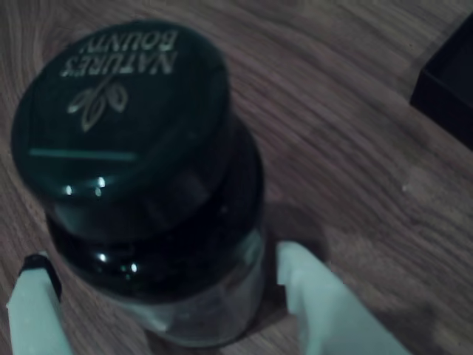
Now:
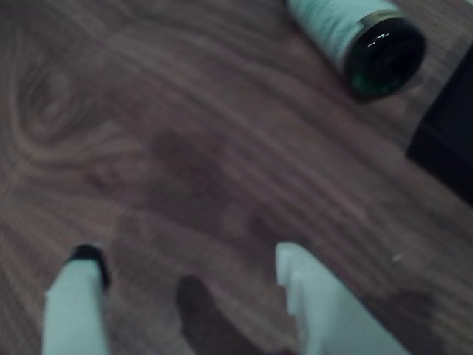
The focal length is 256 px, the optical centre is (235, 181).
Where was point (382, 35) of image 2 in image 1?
moved
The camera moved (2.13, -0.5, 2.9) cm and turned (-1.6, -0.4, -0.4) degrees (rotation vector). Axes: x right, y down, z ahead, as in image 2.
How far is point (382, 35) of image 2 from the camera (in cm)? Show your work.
Match in image 1: it moved, so can't triangulate
Depth by eye ~ 16.7 cm
